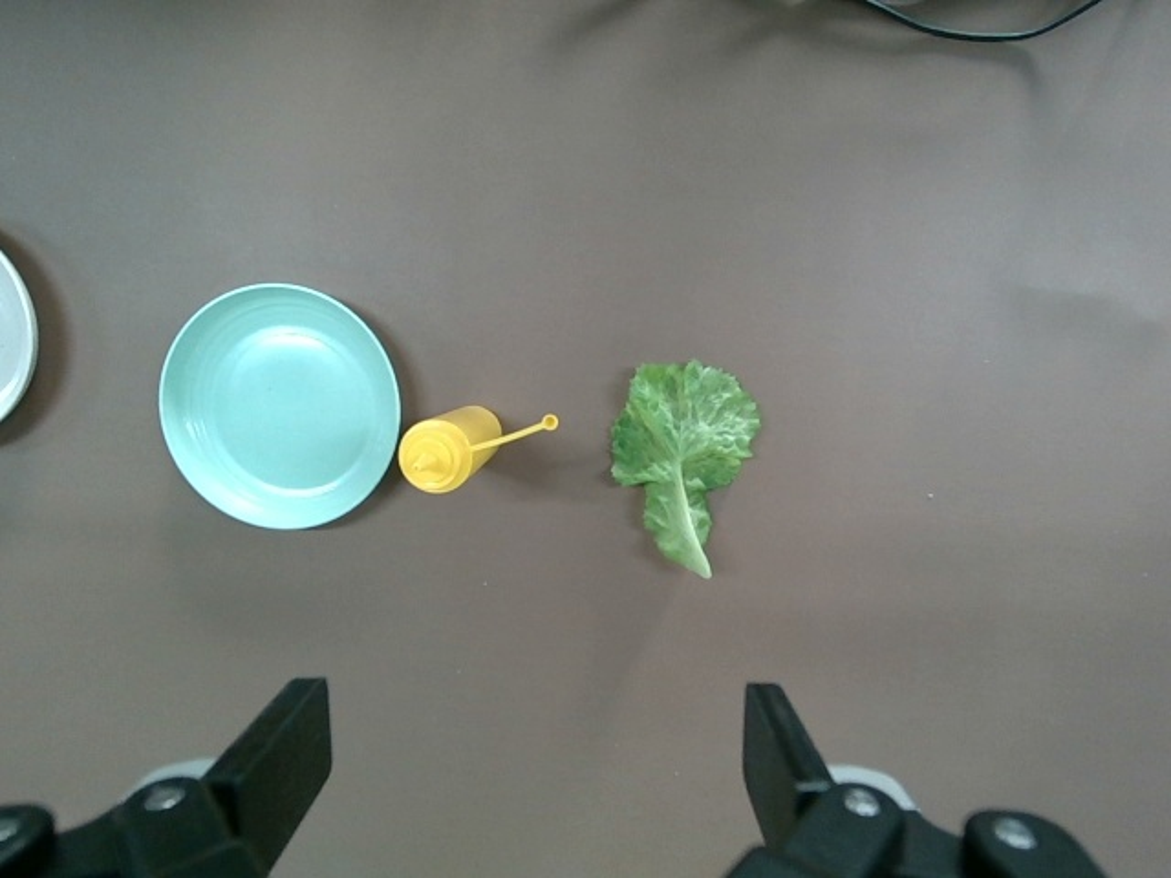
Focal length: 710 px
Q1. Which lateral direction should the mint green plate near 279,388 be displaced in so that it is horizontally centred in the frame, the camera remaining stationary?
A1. right

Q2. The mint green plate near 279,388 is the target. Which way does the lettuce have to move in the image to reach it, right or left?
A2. left

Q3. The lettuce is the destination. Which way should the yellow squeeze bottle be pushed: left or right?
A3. right

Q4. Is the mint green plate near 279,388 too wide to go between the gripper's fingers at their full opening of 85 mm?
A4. yep

